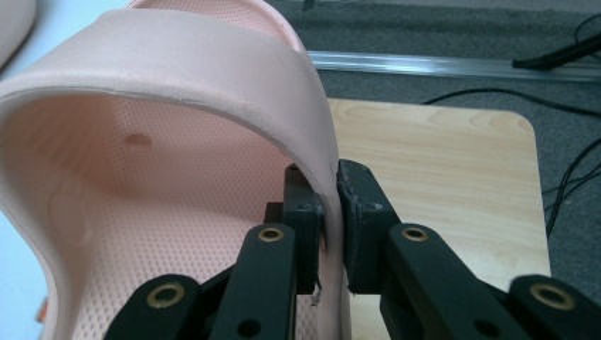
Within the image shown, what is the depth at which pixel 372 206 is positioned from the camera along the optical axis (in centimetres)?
7.8

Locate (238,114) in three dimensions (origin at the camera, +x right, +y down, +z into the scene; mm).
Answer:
(-15, -13, 75)

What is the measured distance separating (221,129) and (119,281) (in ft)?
0.299

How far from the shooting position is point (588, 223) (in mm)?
875

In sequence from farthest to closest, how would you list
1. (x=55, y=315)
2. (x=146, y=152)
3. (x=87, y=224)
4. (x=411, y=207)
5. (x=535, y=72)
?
(x=535, y=72), (x=411, y=207), (x=146, y=152), (x=87, y=224), (x=55, y=315)

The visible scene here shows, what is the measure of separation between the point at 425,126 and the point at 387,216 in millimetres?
296

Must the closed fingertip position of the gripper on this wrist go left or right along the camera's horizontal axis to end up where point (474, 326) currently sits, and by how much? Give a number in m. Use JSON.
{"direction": "right", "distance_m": 0.018}

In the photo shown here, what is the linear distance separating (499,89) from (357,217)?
49.98 inches

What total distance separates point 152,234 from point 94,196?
0.107 ft

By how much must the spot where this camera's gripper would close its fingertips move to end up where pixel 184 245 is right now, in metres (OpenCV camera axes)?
(-0.069, 0.033, 0.048)

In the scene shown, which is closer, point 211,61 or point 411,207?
point 211,61

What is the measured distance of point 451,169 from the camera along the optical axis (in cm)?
31.7

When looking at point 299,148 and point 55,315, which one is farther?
point 55,315

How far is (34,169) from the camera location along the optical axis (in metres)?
0.101

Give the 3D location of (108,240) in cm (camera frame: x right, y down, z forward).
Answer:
(-9.1, 3.3, 14.5)

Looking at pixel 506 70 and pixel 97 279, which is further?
pixel 506 70

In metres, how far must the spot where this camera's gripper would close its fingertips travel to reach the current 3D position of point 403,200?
0.222

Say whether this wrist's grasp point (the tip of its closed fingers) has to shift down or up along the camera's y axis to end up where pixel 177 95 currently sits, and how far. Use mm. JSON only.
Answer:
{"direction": "up", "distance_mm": 24}

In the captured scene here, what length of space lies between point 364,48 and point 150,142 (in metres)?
1.244

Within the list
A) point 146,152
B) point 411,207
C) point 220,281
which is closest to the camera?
point 220,281

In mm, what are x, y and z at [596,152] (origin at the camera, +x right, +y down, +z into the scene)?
(923, -54, 955)

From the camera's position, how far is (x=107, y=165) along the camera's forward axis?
15.7cm

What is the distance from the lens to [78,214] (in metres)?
0.132

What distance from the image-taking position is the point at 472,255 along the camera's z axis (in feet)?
0.920

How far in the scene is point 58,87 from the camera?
7.3 cm

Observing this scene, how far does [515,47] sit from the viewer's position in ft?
3.818

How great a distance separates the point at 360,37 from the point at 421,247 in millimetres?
1377
